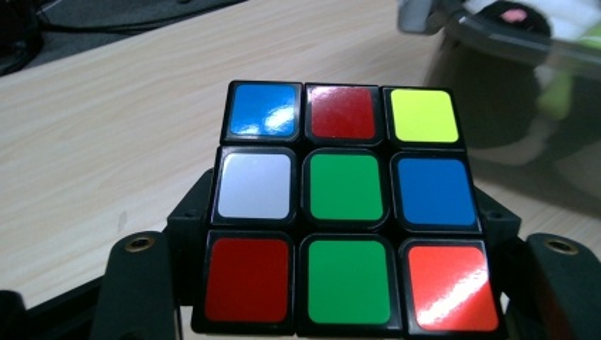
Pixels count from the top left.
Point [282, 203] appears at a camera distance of 73 mm.
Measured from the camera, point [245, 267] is 66 mm away.
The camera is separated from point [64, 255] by 218 mm.
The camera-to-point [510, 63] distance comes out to 156 mm.
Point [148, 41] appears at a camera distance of 342 mm.
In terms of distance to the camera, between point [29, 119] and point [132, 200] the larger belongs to point [29, 119].
